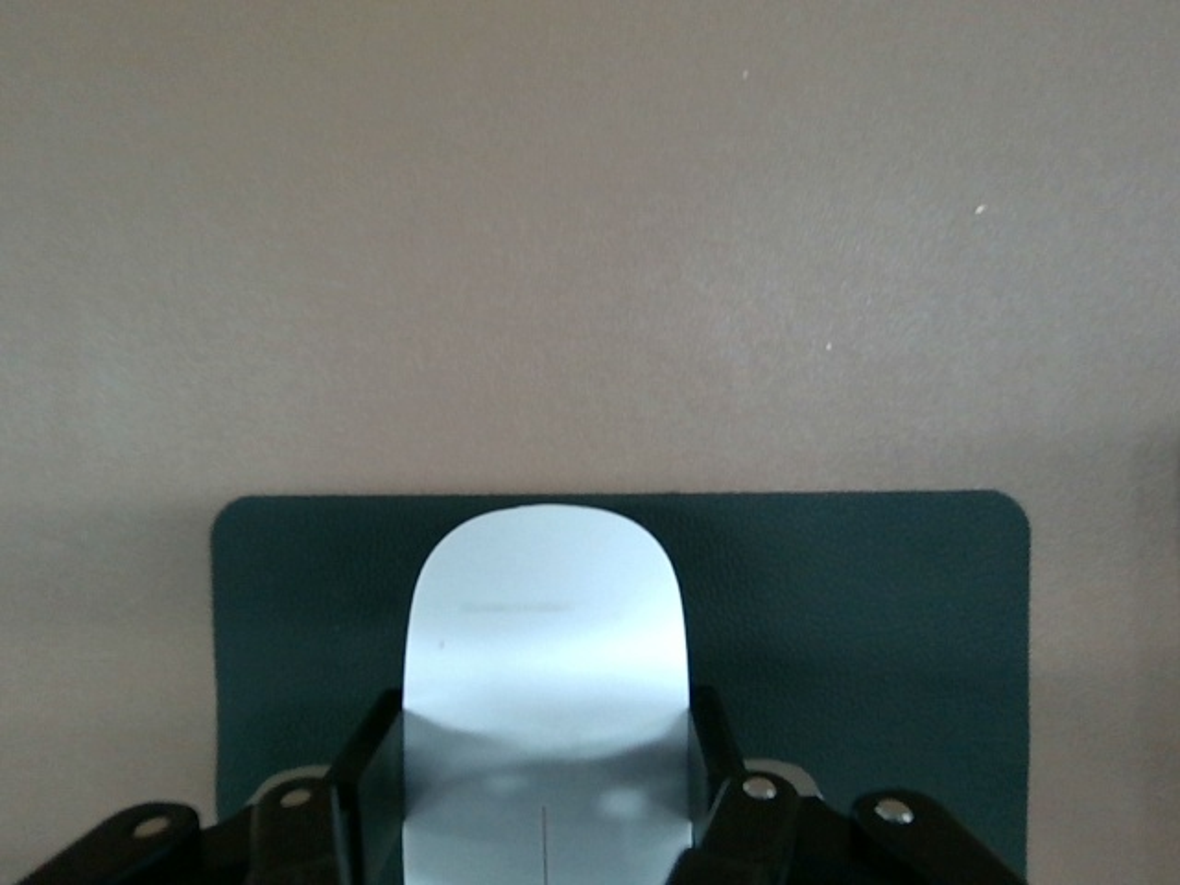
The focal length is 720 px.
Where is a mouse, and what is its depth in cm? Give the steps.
Location: (548, 666)
Endpoints: (404, 697), (690, 694)
Span in pixels = √((690 − 404)² + (697 − 694)²) = 286 px
True span ≈ 5.8 cm
Depth = focal length × true span ÷ span in pixels = 720 × 5.8 ÷ 286 = 14.6 cm
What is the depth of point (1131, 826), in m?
0.174
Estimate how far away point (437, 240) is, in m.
0.176
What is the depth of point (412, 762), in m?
0.144
